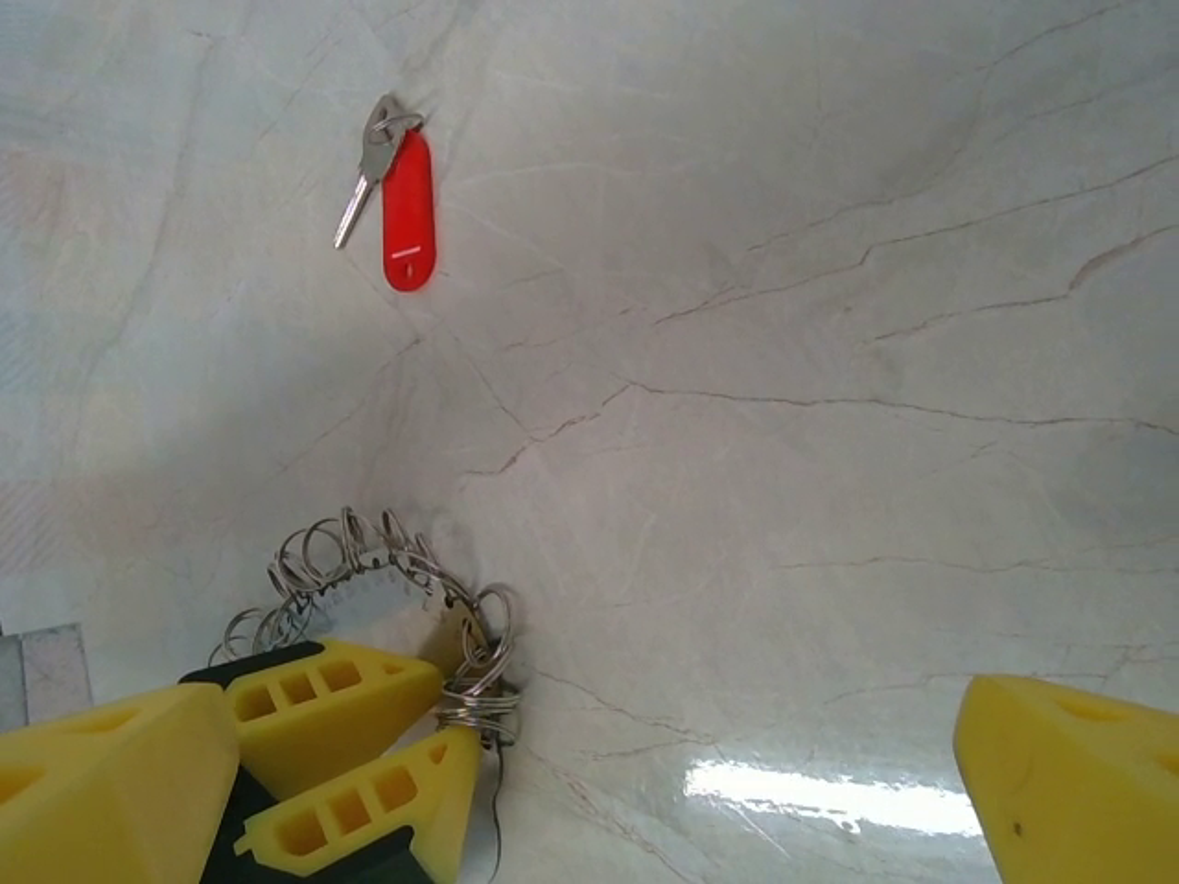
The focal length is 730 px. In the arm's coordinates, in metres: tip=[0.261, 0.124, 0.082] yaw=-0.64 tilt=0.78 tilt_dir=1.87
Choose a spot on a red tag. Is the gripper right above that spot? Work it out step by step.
Red tag: pixel (408, 188)
Going straight down, the gripper lands at: (812, 602)
Offset right in the image ≈ -0.123 m
Offset up in the image ≈ 0.109 m
Image right, in the arm's axes = (cos(yaw), sin(yaw)) = (cos(-0.64), sin(-0.64)) = (0.802, -0.597)
Image up, in the arm's axes = (-sin(yaw), cos(yaw)) = (0.597, 0.802)
Move = offset right · image right + offset up · image up = -0.123 · (0.802, -0.597) + 0.109 · (0.597, 0.802) = (-0.034, 0.161) m
New position = tip + move = (0.261, 0.124) + (-0.034, 0.161) = (0.227, 0.285) m
Length of the move = √((-0.034)² + 0.161²) = 0.165 m
Lined up (within 0.02 m)? 0.165 ≥ 0.02, so no
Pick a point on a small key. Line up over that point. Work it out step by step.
Small key: pixel (387, 127)
Going straight down, the gripper lands at: (812, 602)
Offset right in the image ≈ -0.130 m
Offset up in the image ≈ 0.130 m
Image right, in the arm's axes = (cos(yaw), sin(yaw)) = (cos(-0.64), sin(-0.64)) = (0.802, -0.597)
Image up, in the arm's axes = (-sin(yaw), cos(yaw)) = (0.597, 0.802)
Move = offset right · image right + offset up · image up = -0.130 · (0.802, -0.597) + 0.130 · (0.597, 0.802) = (-0.027, 0.182) m
New position = tip + move = (0.261, 0.124) + (-0.027, 0.182) = (0.234, 0.306) m
Length of the move = √((-0.027)² + 0.182²) = 0.184 m
Lined up before moving (within 0.02 m)? 0.184 ≥ 0.02, so no
